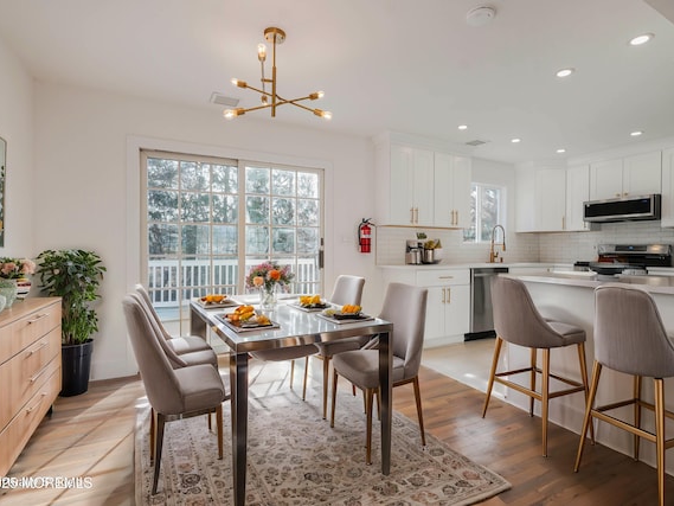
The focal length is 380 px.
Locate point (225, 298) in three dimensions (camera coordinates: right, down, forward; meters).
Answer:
(-0.84, 0.34, 2.94)

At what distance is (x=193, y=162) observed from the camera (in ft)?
13.2

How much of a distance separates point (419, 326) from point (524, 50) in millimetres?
2070

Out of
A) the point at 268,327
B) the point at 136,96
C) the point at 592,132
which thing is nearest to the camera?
the point at 268,327

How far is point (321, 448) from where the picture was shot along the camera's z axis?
7.66 ft

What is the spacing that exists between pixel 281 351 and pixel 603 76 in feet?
10.9

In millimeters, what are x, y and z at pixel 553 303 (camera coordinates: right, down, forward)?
(1571, 369, 2704)

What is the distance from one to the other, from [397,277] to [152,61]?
331cm

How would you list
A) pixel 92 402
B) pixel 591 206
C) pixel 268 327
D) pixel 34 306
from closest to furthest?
pixel 268 327 → pixel 34 306 → pixel 92 402 → pixel 591 206

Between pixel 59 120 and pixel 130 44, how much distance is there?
126 cm

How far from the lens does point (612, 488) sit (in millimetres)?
1902

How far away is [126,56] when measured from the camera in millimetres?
2894

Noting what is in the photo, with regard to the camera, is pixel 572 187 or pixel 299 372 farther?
pixel 572 187

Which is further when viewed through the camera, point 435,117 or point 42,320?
point 435,117

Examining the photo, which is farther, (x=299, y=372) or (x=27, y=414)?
(x=299, y=372)

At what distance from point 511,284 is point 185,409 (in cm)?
198

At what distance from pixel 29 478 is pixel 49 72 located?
9.74ft

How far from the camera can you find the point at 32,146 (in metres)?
3.33

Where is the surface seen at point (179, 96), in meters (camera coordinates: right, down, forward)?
(-1.46, -1.45, 3.62)

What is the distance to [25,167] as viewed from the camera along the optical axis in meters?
3.18

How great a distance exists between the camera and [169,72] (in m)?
3.13

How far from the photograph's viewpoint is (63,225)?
3.46m

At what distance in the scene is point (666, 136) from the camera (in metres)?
4.55
